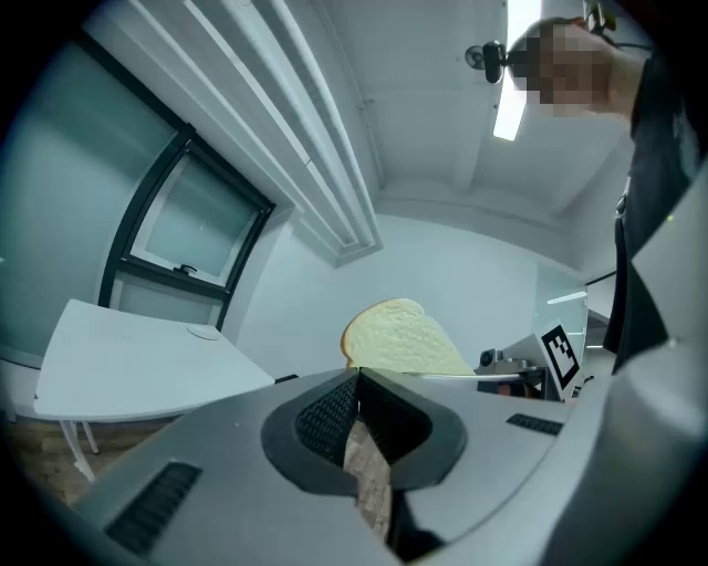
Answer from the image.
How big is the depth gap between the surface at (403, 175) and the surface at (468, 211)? 46 cm.
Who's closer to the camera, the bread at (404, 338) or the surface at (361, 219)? The bread at (404, 338).
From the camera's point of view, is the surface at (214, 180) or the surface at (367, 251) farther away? The surface at (367, 251).
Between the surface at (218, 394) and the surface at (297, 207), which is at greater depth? The surface at (297, 207).
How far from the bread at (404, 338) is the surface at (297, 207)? 140 cm.
